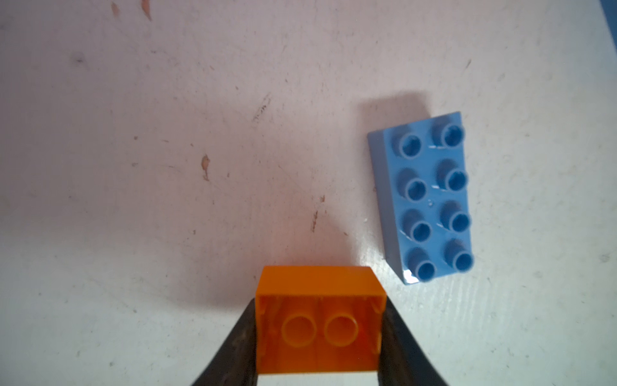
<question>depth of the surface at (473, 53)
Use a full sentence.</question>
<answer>Along the camera's viewing axis, the surface at (473, 53) is 0.096 m out.</answer>
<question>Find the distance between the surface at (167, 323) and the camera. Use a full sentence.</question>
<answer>Looking through the camera, the surface at (167, 323) is about 0.111 m away.</answer>
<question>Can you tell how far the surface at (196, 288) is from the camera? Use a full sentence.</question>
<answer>Relative to the camera, the surface at (196, 288) sits at a depth of 0.109 m.</answer>
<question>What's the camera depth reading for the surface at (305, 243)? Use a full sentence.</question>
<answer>The surface at (305, 243) lies at roughly 0.109 m from the camera.</answer>
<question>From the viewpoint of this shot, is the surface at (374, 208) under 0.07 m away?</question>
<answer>No.</answer>
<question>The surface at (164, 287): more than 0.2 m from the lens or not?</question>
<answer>No.</answer>
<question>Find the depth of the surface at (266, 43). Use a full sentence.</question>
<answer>Along the camera's viewing axis, the surface at (266, 43) is 0.092 m out.</answer>
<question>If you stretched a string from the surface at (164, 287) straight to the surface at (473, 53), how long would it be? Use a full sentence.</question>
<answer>Taking depth into account, the surface at (164, 287) and the surface at (473, 53) are 0.179 m apart.</answer>
